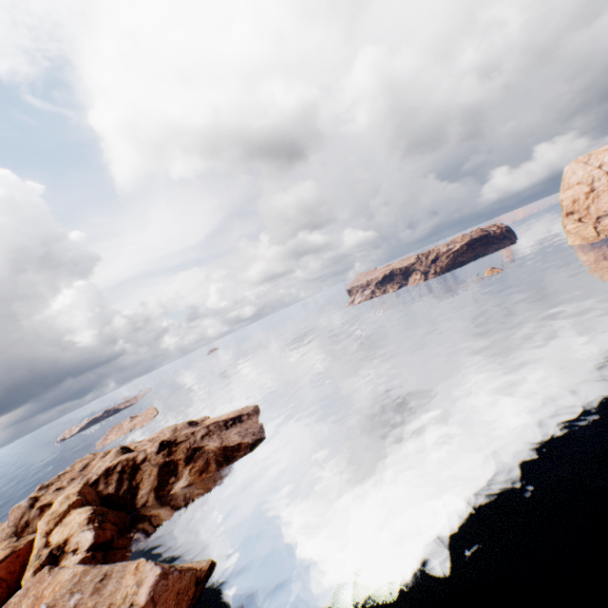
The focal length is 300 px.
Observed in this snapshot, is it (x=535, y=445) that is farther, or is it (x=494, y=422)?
(x=494, y=422)

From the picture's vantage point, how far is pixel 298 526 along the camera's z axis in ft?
129

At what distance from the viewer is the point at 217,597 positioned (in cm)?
3456

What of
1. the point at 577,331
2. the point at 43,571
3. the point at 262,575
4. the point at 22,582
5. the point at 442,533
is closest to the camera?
the point at 442,533

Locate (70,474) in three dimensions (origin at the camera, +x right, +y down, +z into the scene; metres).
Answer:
(-58.35, 42.67, 76.06)

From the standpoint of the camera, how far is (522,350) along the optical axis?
56438mm

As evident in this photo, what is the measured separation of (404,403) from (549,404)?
21987 mm

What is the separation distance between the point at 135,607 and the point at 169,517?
28562mm

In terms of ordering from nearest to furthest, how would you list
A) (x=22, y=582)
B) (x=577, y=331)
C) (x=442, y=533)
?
(x=442, y=533)
(x=22, y=582)
(x=577, y=331)

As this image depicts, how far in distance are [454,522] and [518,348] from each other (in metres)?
39.5

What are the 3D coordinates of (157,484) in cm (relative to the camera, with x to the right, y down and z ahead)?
(-3039, 3747, 6294)

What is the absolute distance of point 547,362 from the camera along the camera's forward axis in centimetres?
4959

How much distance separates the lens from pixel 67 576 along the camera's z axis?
36219 mm

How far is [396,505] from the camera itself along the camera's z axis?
117ft

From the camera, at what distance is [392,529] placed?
33094 mm

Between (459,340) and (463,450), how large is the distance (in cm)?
3865

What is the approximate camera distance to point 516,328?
217 ft

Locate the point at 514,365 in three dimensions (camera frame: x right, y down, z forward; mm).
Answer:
(36643, 10670, 52938)

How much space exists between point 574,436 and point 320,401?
48534 mm

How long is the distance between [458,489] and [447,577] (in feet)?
31.5

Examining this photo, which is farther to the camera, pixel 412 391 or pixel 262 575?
pixel 412 391

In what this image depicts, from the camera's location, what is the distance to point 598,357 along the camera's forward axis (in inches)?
1784

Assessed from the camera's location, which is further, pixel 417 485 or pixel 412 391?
pixel 412 391
